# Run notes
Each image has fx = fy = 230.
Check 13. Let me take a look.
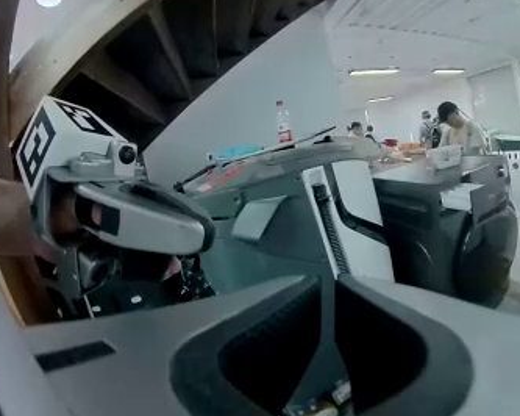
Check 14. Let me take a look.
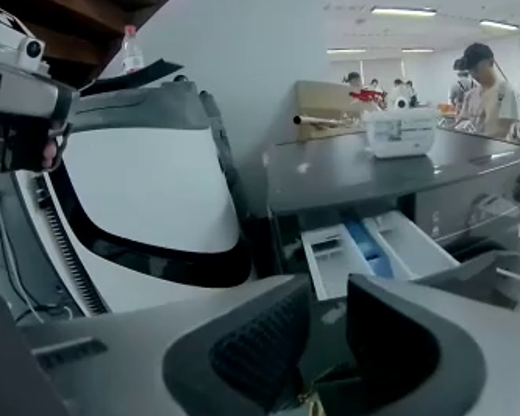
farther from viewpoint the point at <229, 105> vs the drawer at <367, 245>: point at <229, 105>
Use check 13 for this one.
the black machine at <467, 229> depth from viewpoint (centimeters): 67.7
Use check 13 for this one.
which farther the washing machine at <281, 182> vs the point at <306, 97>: point at <306, 97>
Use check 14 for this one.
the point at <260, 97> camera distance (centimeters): 151.9
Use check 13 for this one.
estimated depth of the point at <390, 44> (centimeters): 289.8
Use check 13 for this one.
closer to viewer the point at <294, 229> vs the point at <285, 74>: point at <294, 229>
